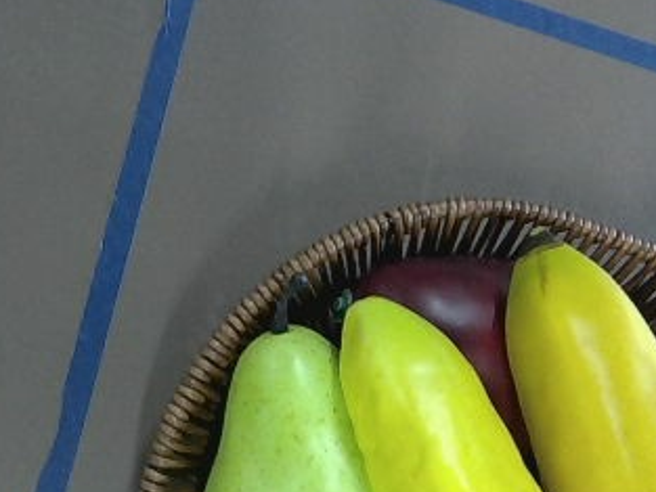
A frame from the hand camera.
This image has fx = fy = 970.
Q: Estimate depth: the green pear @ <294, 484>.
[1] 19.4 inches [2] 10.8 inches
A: [2] 10.8 inches
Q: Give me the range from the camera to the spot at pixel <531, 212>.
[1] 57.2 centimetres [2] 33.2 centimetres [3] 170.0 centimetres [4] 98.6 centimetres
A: [2] 33.2 centimetres
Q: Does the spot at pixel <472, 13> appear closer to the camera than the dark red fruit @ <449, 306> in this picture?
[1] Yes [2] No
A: [2] No
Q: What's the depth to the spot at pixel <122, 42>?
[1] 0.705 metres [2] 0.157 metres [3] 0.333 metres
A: [3] 0.333 metres
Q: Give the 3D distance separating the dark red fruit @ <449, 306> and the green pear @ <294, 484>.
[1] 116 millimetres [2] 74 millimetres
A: [2] 74 millimetres
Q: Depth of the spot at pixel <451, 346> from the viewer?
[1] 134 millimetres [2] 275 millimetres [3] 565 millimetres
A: [2] 275 millimetres
